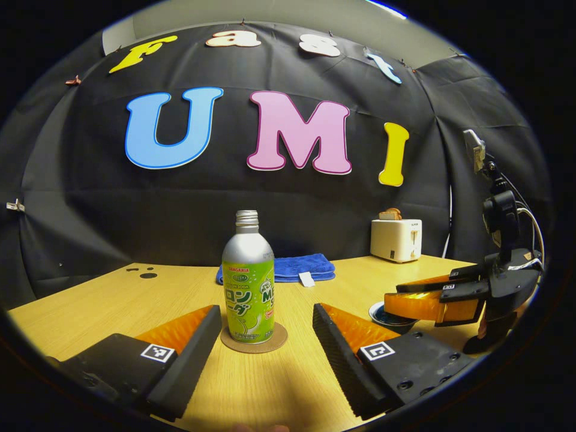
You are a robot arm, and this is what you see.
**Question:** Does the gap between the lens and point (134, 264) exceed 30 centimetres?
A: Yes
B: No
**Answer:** A

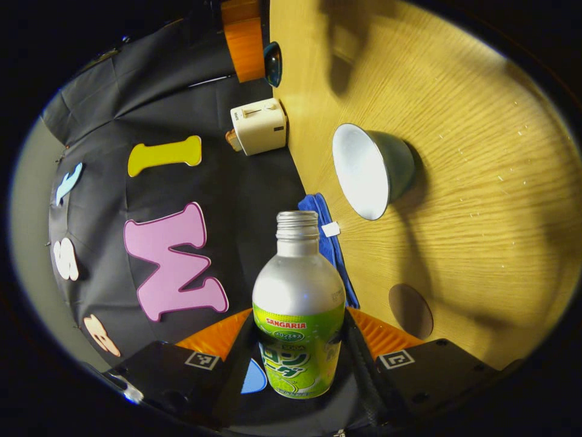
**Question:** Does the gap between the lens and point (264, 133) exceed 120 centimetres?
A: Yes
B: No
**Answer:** B

